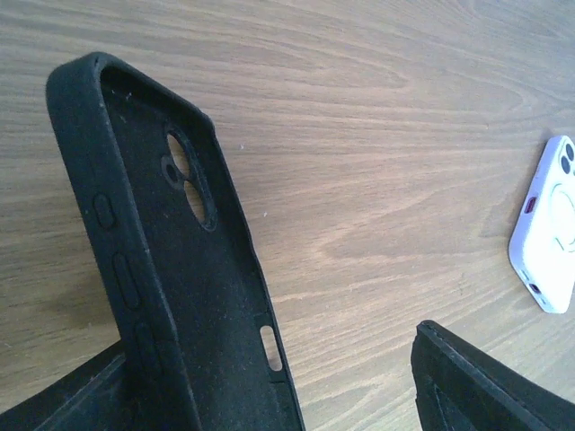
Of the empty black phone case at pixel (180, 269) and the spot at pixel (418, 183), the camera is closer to the empty black phone case at pixel (180, 269).
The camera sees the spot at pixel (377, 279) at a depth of 18 centimeters.
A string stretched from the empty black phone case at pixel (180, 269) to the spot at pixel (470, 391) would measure 7 centimeters.
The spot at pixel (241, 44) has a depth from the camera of 16 centimeters.
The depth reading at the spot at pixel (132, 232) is 7 centimeters.
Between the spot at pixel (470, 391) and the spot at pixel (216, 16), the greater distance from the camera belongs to the spot at pixel (216, 16).
